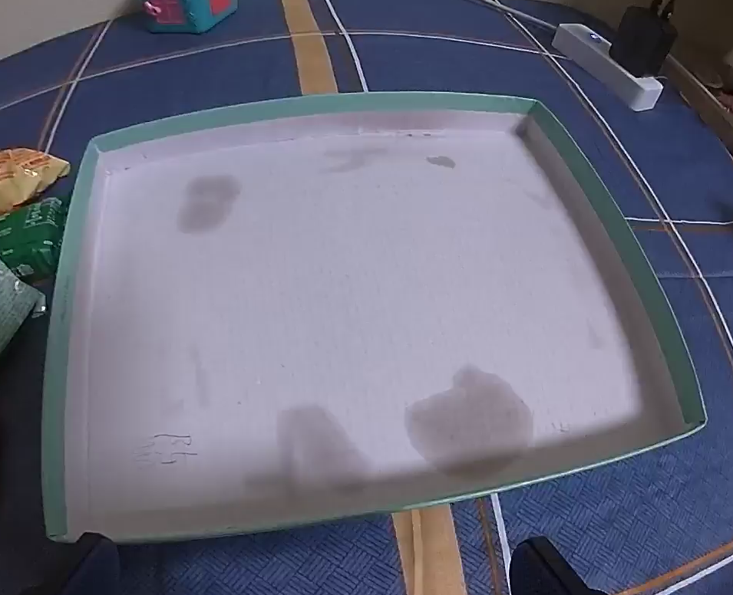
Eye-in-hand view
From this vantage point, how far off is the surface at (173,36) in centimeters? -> 37.5cm
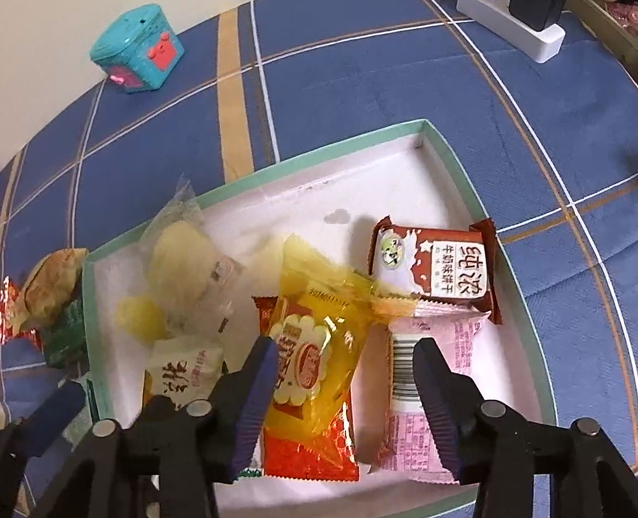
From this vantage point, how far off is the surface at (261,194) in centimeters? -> 23.3cm
